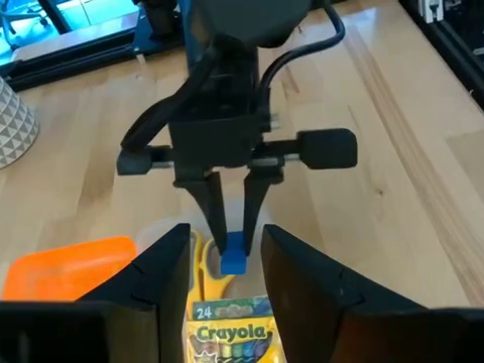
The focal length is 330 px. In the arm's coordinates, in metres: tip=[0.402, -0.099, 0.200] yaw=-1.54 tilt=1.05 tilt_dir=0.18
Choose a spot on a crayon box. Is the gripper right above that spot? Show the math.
Crayon box: at (230, 338)
Spot straight below the gripper: (270, 350)
Gap right in the picture ≈ -0.028 m
Gap up in the picture ≈ 0.010 m
Picture right, in the arm's axes = (cos(yaw), sin(yaw)) = (cos(-1.54), sin(-1.54)) = (0.031, -1.000)
Picture up, in the arm's axes = (-sin(yaw), cos(yaw)) = (1.000, 0.031)
Move = gap right × picture right + gap up × picture up = -0.028 × (0.031, -1.000) + 0.010 × (1.000, 0.031) = (0.009, 0.028) m
Target = tip + move = (0.402, -0.099) + (0.009, 0.028) = (0.411, -0.071) m
Distance to move = √(0.009² + 0.028²) = 0.029 m
Lined up (within 0.02 m)? 0.029 ≥ 0.02, so no
